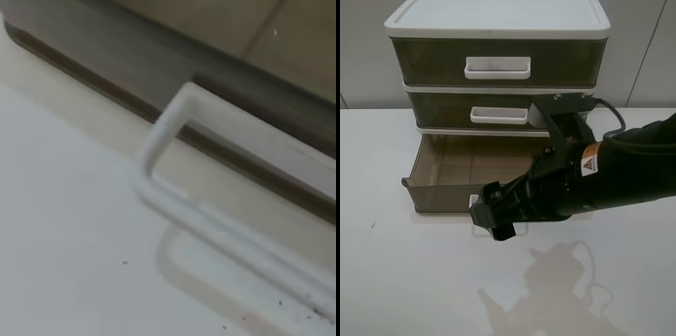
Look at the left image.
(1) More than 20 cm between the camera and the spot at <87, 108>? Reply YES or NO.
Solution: YES
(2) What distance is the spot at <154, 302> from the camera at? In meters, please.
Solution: Looks like 0.277 m.
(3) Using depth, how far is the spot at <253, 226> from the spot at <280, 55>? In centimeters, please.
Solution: 6.2 cm
